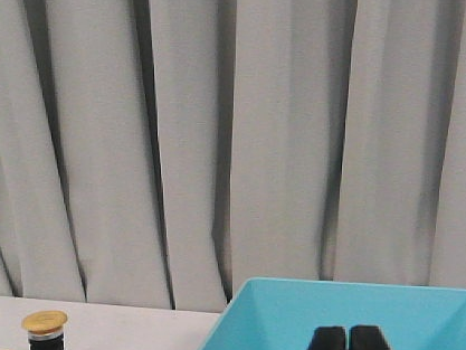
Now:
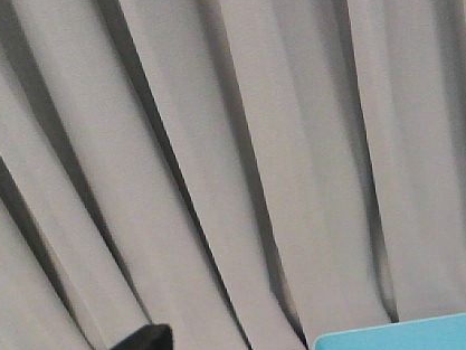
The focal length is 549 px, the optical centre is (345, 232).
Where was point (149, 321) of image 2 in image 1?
[74, 245]
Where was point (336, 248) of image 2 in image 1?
[290, 207]
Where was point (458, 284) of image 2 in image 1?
[399, 275]
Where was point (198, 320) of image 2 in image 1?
[127, 254]
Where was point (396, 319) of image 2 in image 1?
hidden
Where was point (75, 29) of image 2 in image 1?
out of view
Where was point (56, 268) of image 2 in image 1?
out of view
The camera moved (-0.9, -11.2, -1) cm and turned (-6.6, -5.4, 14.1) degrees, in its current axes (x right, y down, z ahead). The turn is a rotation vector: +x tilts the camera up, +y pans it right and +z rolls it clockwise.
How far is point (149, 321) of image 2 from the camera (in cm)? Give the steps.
Same point in image 1: (74, 245)
Lens distortion: small
With the camera's turn undone = (74, 245) rotated by (6.6, 5.4, -14.1) degrees = (139, 240)
Parallax in y = 240 − 321 = -81 px
Pixels from centre = 240 − 232 = 8 px
Depth = (focal length × move down − pixels from centre × move ahead) ÷ parallax = (549 × (-11.2) − 8 × (-1)) ÷ (-81) = (-6148.8 − (-8)) ÷ (-81) = -6140.8 ÷ (-81) = 75.8 cm
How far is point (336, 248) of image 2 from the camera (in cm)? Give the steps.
Same point in image 1: (290, 207)
Lens distortion: small
With the camera's turn undone = (290, 207) rotated by (6.6, 5.4, -14.1) degrees = (329, 152)
Parallax in y = 152 − 248 = -96 px
Pixels from centre = 152 − 232 = -80 px
Depth = (focal length × move down − pixels from centre × move ahead) ÷ parallax = (549 × (-11.2) − (-80) × (-1)) ÷ (-96) = (-6148.8 − 80) ÷ (-96) = -6228.8 ÷ (-96) = 64.9 cm
